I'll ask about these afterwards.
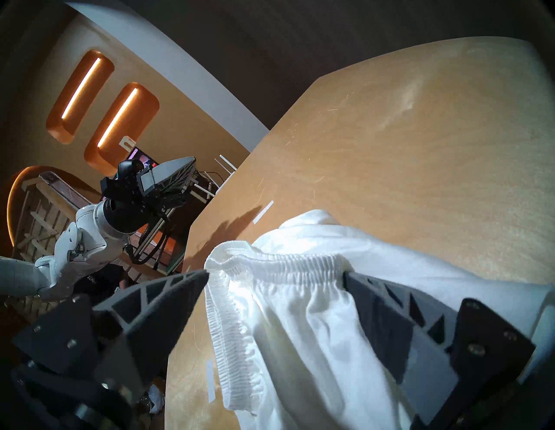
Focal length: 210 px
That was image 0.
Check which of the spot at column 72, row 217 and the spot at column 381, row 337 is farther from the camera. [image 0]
the spot at column 72, row 217
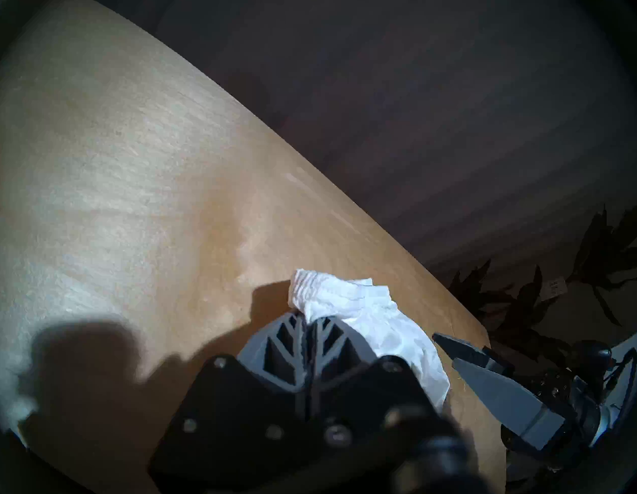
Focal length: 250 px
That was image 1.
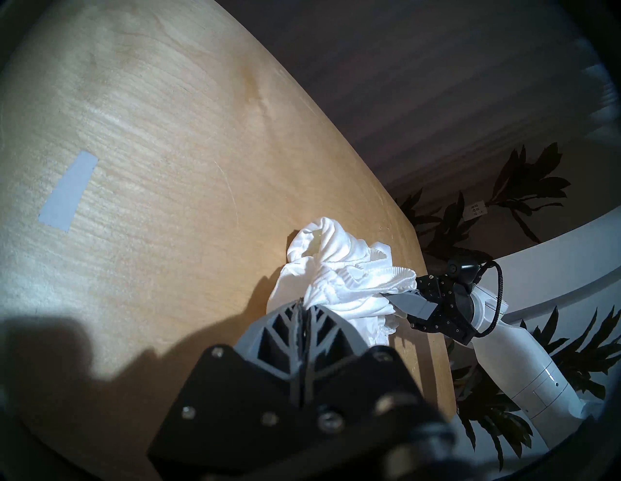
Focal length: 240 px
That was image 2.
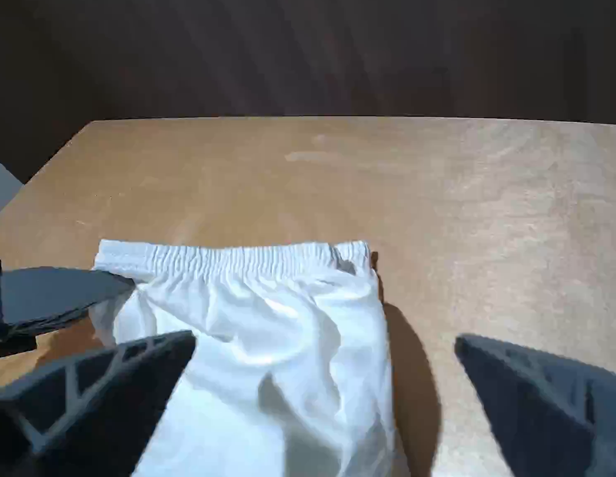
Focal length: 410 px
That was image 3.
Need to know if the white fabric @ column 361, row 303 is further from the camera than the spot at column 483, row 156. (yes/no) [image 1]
no
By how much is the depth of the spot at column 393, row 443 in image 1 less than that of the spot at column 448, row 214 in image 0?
2.8 inches
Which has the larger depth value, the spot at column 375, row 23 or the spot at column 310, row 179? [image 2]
the spot at column 375, row 23
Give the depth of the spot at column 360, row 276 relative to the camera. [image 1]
9.5 inches
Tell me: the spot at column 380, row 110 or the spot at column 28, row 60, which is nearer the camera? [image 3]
the spot at column 380, row 110
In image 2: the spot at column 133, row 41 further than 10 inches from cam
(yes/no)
no
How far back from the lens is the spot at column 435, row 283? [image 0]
3.8 inches
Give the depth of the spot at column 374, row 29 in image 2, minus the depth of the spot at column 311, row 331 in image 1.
23.9 inches
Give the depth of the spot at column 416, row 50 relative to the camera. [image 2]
30.1 inches
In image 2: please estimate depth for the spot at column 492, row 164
47.3 inches
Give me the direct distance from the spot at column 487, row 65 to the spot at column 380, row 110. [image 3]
12.1 inches
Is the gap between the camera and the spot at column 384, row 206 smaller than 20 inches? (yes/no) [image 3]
yes
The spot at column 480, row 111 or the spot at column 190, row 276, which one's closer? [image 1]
the spot at column 190, row 276
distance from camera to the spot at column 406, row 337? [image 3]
6.5 inches
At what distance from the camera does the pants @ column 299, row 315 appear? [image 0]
4.7 inches
